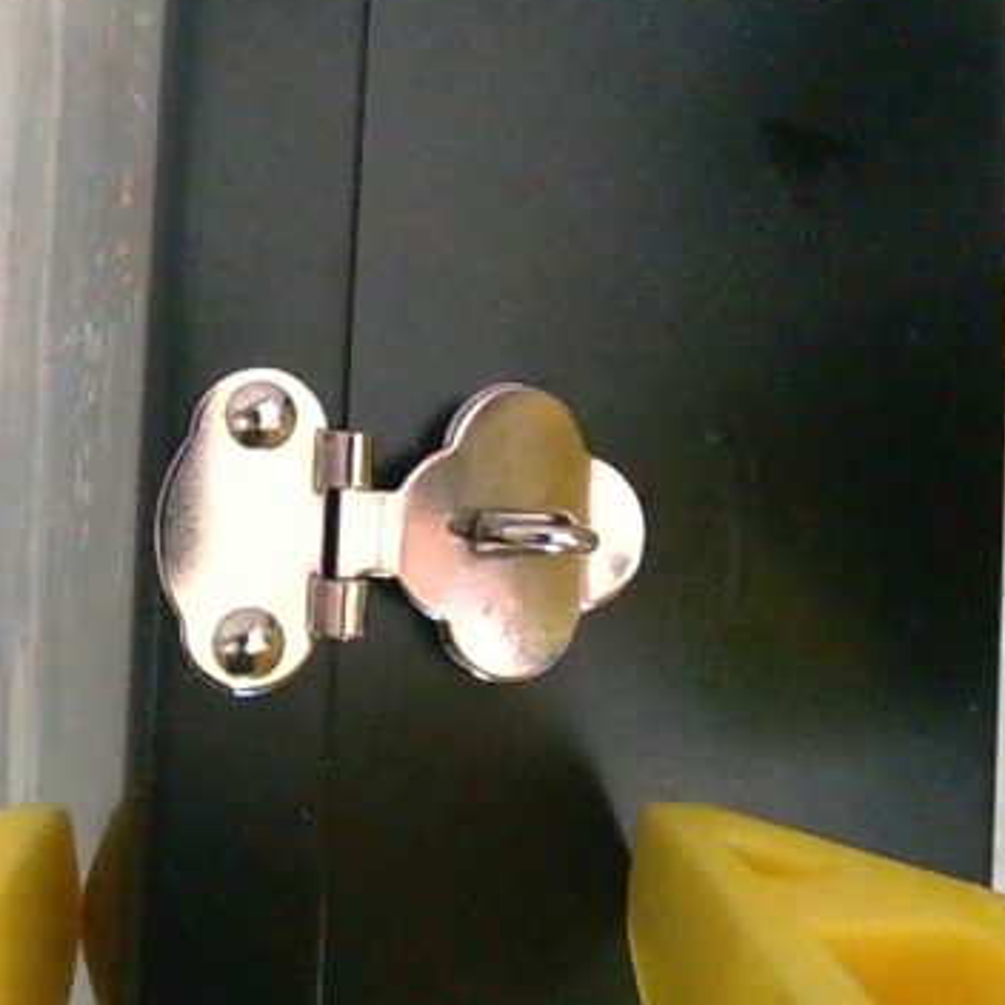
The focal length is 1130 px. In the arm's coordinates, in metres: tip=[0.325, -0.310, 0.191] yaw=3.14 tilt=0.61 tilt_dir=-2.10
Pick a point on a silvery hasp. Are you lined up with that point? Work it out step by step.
Silvery hasp: pixel (406, 529)
Spot straight below the gripper: (355, 864)
Offset right in the picture ≈ 0.001 m
Offset up in the picture ≈ 0.028 m
Picture right, in the arm's axes = (cos(yaw), sin(yaw)) = (cos(3.14), sin(3.14)) = (-1.000, 0.002)
Picture up, in the arm's axes = (-sin(yaw), cos(yaw)) = (-0.002, -1.000)
Move = offset right × picture right + offset up × picture up = 0.001 × (-1.000, 0.002) + 0.028 × (-0.002, -1.000) = (-0.001, -0.028) m
New position = tip + move = (0.325, -0.310) + (-0.001, -0.028) = (0.324, -0.338) m
Length of the move = √((-0.001)² + (-0.028)²) = 0.028 m
Lined up (within 0.02 m)? 0.028 ≥ 0.02, so no
